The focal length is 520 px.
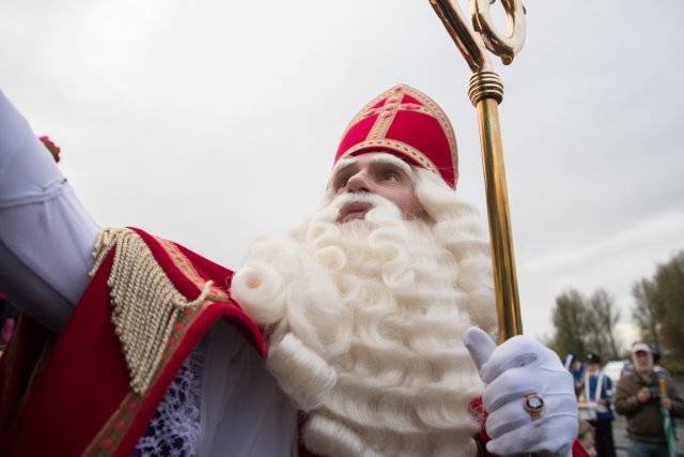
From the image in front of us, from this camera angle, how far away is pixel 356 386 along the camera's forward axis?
5.19 ft

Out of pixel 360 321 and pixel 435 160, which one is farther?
pixel 435 160

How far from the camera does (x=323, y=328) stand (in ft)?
5.16

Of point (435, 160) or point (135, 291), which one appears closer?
point (135, 291)

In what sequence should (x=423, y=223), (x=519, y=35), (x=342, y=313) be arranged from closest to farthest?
1. (x=342, y=313)
2. (x=519, y=35)
3. (x=423, y=223)

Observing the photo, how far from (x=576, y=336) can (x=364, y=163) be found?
150ft

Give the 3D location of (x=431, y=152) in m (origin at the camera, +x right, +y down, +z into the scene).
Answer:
(0.44, -0.38, 2.60)

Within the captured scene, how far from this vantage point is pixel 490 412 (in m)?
1.55

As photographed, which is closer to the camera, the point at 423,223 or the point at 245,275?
the point at 245,275

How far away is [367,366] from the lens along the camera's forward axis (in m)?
1.64

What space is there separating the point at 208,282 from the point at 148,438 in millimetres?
386

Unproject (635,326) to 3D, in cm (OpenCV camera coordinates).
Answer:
(2089, 700, 3725)

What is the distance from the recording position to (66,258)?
3.89 feet

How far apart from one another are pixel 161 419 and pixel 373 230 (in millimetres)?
1115

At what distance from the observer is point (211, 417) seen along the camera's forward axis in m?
1.35

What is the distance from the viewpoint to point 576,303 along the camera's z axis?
1773 inches

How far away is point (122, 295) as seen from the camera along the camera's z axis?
1.23 metres

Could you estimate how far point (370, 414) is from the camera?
1565 mm

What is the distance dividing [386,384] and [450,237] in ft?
2.58

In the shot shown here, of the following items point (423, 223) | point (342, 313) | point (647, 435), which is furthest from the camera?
point (647, 435)

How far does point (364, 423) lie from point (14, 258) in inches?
39.6

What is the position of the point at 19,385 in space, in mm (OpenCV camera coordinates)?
(-743, 362, 1206)

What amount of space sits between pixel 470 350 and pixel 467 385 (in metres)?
0.19
